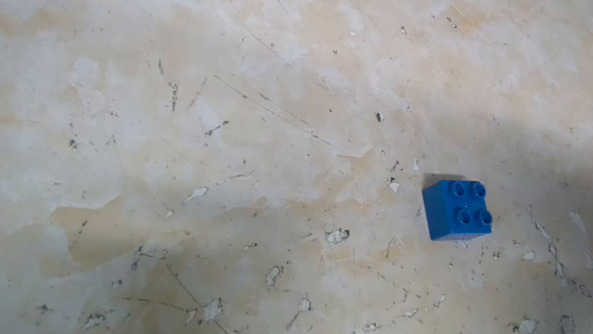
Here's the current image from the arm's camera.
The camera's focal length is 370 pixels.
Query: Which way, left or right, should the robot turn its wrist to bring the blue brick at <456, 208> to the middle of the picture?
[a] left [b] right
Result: b
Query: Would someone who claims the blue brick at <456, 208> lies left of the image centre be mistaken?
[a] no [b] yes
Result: b
